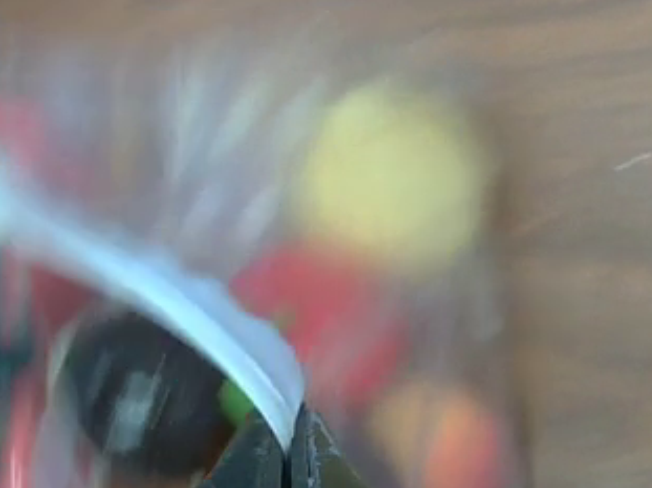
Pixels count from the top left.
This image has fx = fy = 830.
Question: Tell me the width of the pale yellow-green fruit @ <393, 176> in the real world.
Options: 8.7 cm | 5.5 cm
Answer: 8.7 cm

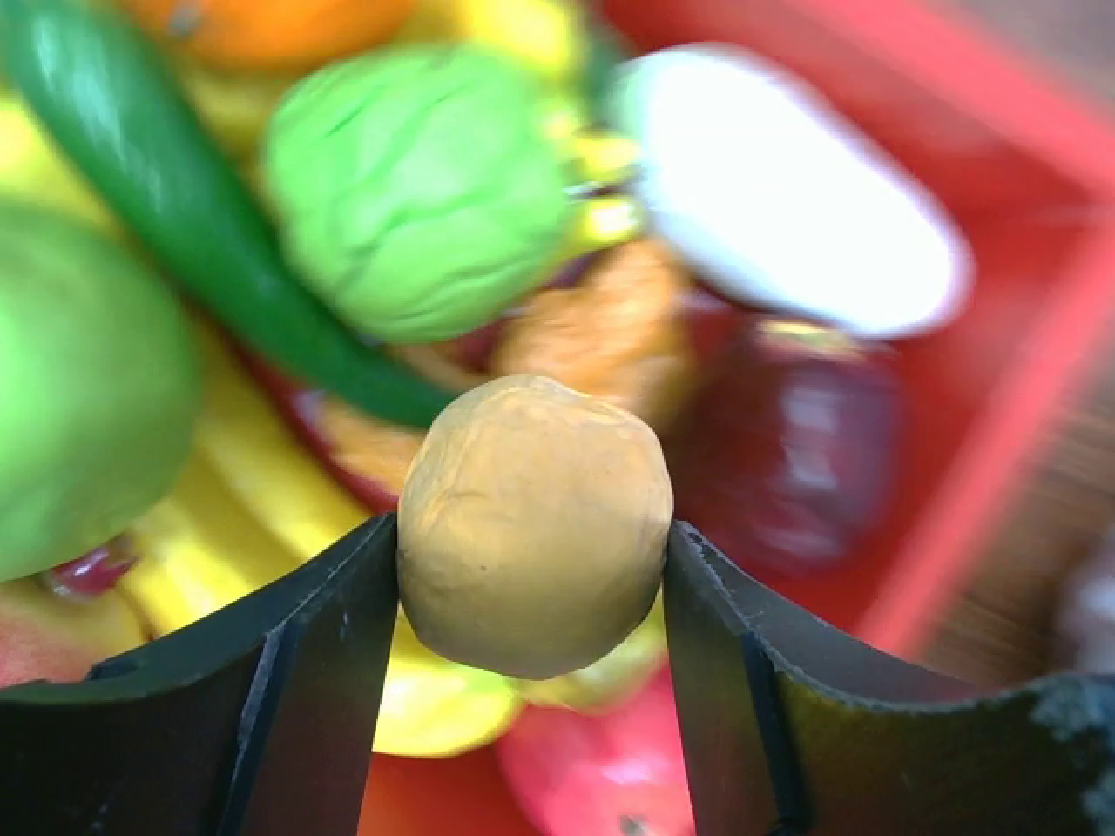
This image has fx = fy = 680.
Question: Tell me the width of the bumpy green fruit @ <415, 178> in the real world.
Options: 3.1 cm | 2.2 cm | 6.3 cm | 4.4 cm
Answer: 6.3 cm

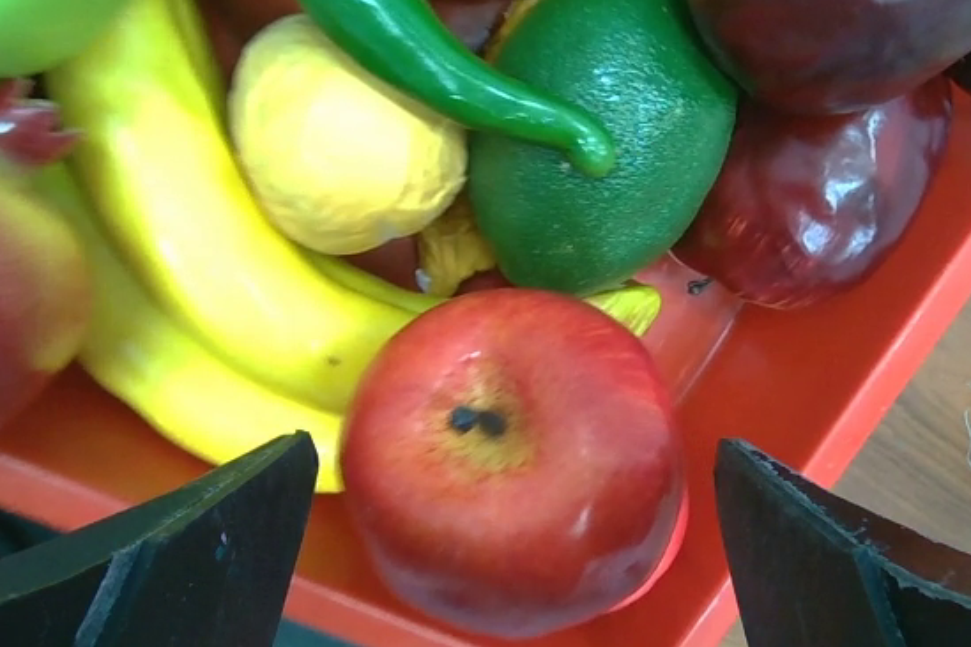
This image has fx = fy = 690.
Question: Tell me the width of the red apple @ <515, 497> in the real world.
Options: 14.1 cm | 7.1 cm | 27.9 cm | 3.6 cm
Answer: 7.1 cm

